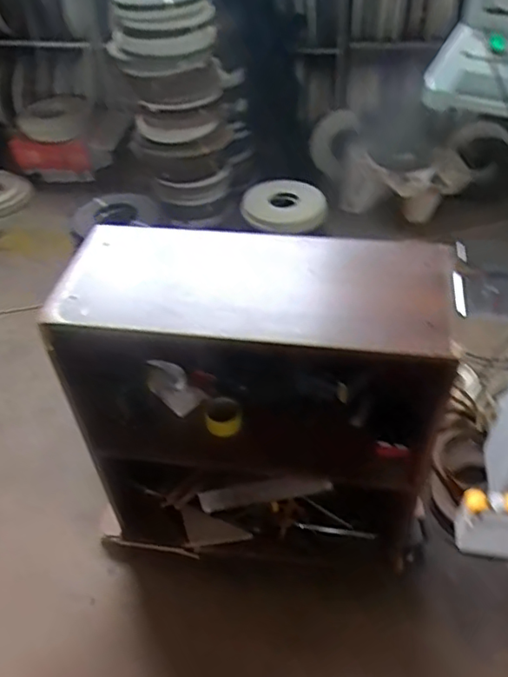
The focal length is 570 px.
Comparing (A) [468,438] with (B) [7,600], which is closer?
(B) [7,600]

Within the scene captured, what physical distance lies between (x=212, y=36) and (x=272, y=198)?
713 mm

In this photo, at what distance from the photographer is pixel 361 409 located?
1.510 m

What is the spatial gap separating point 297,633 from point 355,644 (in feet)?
0.574

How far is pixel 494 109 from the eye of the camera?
1145 millimetres

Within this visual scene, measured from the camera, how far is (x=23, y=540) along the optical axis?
1786 mm

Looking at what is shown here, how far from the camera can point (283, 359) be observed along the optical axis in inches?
55.92

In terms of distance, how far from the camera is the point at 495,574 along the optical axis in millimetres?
1535

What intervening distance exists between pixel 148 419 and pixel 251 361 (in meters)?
0.299

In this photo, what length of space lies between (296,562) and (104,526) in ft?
2.083

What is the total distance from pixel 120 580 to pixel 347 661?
719mm

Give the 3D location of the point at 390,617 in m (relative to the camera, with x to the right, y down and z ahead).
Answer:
(0.402, 0.821, 1.613)

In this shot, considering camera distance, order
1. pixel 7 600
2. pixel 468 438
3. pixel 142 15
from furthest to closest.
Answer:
1. pixel 142 15
2. pixel 468 438
3. pixel 7 600

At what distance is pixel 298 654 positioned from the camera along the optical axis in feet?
5.395

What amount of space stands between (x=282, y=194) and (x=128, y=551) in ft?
6.013

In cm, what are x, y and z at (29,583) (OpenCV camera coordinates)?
(-68.4, 74.8, 168.3)

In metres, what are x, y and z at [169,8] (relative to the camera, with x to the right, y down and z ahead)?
(-0.338, -1.312, 2.419)

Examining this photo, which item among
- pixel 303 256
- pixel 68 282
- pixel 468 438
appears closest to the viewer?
pixel 68 282

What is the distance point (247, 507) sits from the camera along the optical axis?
5.435 ft

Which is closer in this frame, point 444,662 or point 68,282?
point 68,282

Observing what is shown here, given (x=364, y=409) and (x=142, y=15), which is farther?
(x=142, y=15)

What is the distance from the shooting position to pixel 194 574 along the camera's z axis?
65.71 inches

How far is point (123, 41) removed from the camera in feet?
7.999
